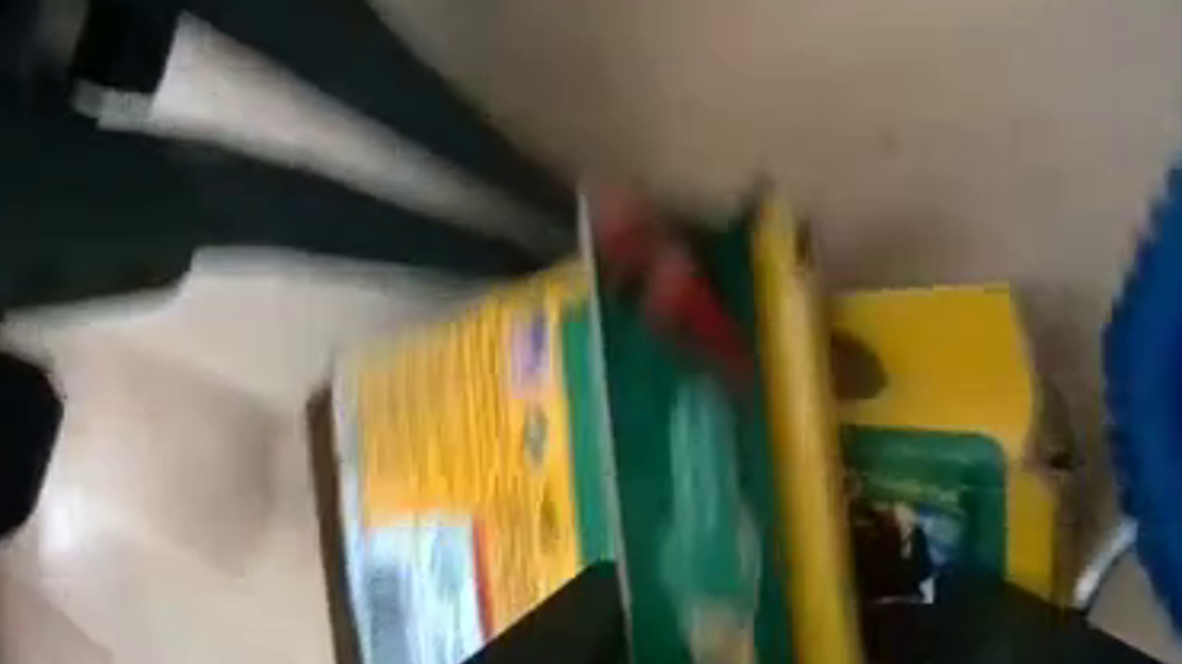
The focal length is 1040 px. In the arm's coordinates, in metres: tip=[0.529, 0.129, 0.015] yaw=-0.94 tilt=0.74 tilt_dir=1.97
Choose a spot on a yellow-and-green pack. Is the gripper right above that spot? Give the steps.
Yellow-and-green pack: pixel (710, 630)
Spot straight below the gripper: (798, 611)
Error right in the picture ≈ -0.002 m
Error up in the picture ≈ 0.001 m
Picture right, in the arm's axes = (cos(yaw), sin(yaw)) = (cos(-0.94), sin(-0.94)) = (0.590, -0.808)
Picture up, in the arm's axes = (-sin(yaw), cos(yaw)) = (0.808, 0.590)
Move = error right × picture right + error up × picture up = -0.002 × (0.590, -0.808) + 0.001 × (0.808, 0.590) = (0.000, 0.002) m
New position = tip + move = (0.529, 0.129) + (0.000, 0.002) = (0.529, 0.131) m
Length of the move = √(0.000² + 0.002²) = 0.002 m
Lined up (within 0.02 m)? 0.002 < 0.02, so yes
